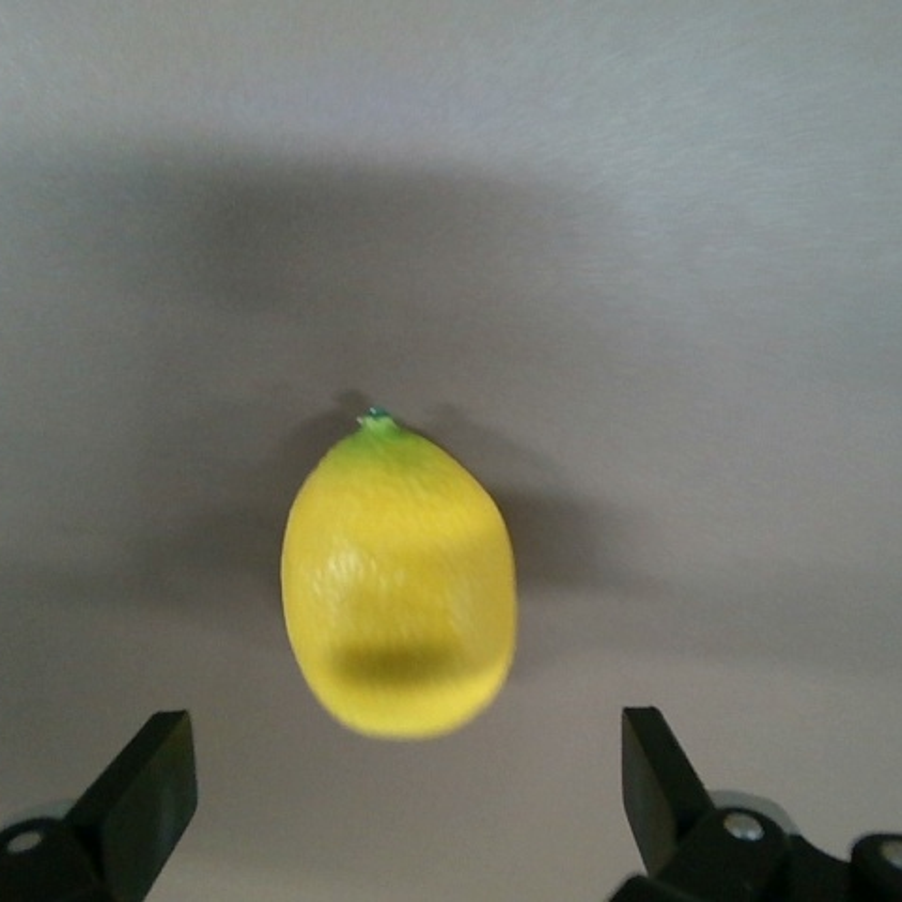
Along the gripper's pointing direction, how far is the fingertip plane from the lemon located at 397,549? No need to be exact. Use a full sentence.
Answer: Looking down the gripper's axis, the fingertips are behind the lemon located at 397,549 by 4 centimeters.
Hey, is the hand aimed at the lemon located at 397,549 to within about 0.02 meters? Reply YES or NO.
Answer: NO
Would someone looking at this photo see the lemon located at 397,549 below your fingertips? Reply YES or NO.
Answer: NO.
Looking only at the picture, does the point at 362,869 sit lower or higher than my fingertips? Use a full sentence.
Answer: The point at 362,869 is lower in the picture.
